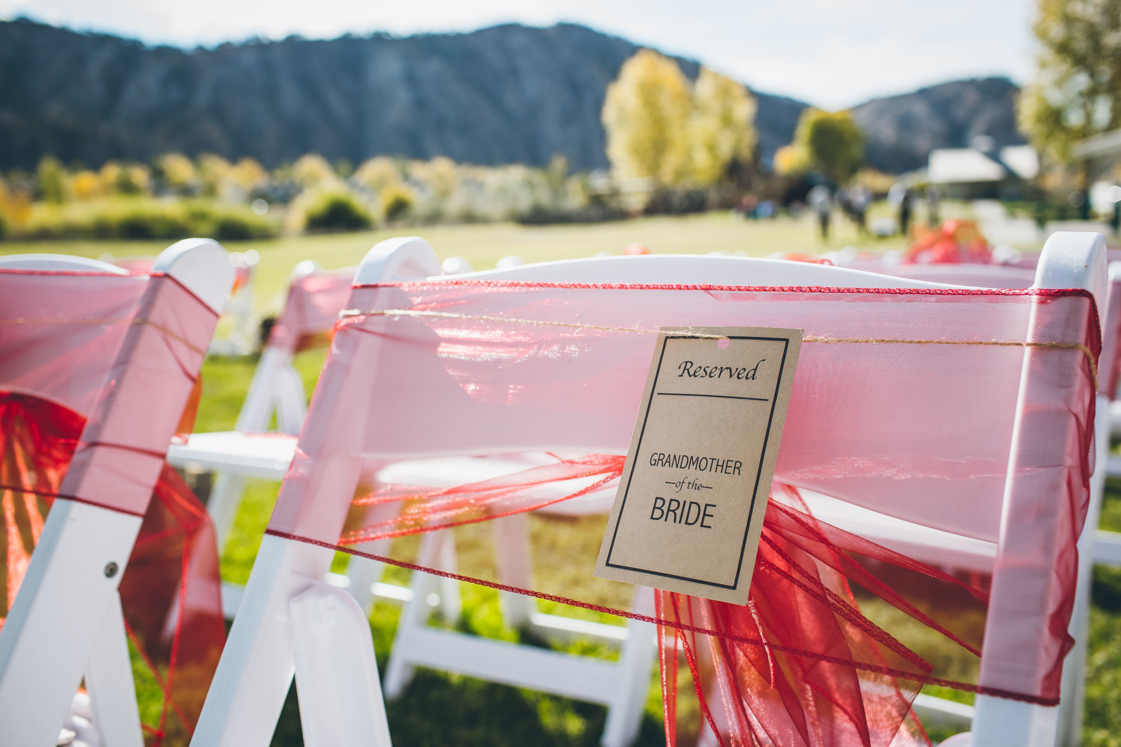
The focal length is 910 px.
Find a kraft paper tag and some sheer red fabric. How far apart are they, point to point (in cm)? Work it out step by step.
Kraft paper tag: at (701, 461), depth ~ 50.5 cm
Sheer red fabric: at (841, 460), depth ~ 49.9 cm
Gap in the image plane ~ 7.6 cm
Depth gap = 50.5 - 49.9 = 0.6 cm
Distance = sqrt(gap in the image plane**2 + depth gap**2) = sqrt(7.6**2 + 0.6**2) = 7.6 cm
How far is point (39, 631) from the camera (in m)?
0.631
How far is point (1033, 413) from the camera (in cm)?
45.3
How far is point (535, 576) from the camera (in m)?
0.558
